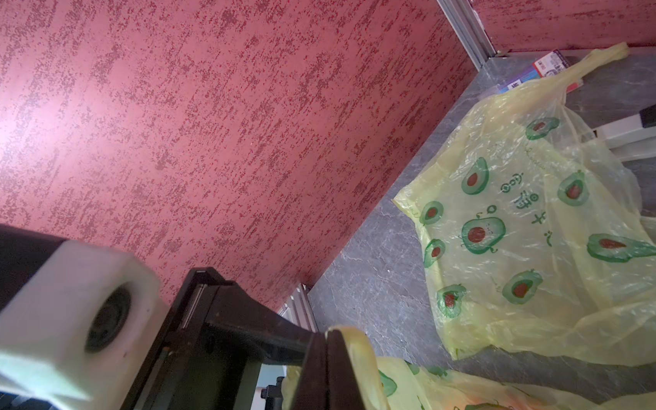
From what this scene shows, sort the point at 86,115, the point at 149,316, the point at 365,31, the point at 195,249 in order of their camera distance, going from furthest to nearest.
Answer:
1. the point at 195,249
2. the point at 365,31
3. the point at 86,115
4. the point at 149,316

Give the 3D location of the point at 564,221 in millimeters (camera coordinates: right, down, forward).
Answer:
(307, 20, 347)

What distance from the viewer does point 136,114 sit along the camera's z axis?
1.508 ft

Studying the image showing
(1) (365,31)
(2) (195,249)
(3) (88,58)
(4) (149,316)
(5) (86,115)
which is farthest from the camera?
(2) (195,249)

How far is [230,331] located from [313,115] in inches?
19.73

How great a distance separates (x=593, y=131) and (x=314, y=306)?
60.0 centimetres

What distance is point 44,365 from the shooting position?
0.199ft

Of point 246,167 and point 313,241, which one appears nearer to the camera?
point 246,167

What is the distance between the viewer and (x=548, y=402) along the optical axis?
278 millimetres

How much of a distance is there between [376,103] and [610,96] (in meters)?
0.379

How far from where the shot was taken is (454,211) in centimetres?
48.8

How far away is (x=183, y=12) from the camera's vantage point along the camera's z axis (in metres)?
0.424

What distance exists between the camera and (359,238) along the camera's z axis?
657 mm

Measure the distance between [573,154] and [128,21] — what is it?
0.688m

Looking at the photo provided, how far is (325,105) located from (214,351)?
51.6 centimetres

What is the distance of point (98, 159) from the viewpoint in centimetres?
46.9

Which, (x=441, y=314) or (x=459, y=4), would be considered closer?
(x=441, y=314)

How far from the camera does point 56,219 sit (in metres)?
0.487

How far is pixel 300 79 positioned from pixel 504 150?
0.395 meters

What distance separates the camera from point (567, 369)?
0.305m

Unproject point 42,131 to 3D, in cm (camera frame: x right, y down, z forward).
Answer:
(-48.9, -11.7, 42.5)

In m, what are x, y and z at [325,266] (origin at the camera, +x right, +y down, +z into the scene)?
(-0.008, 0.166, 0.765)

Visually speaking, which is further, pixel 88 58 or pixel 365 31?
pixel 365 31
